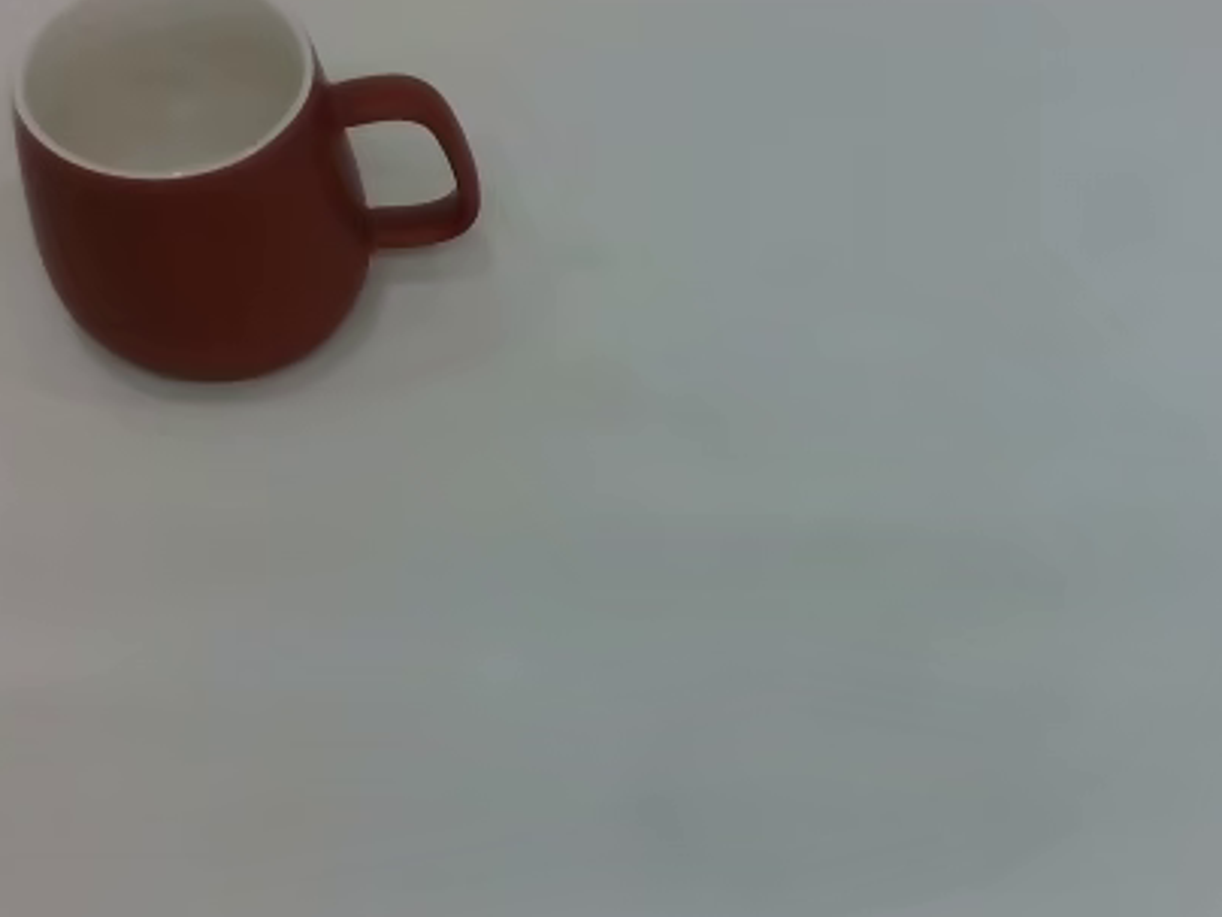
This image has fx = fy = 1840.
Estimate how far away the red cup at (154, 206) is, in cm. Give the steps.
Real size ≈ 9.5 cm
Opposite edges: (55, 284), (322, 75)
Apparent size = √((322 - 55)² + (284 - 75)²) = 339 px
Depth = focal length · real size / apparent size = 1840 · 9.5 / 339 = 51.6 cm
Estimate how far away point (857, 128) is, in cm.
62.8
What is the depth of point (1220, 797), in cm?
51.4
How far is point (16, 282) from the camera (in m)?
0.57
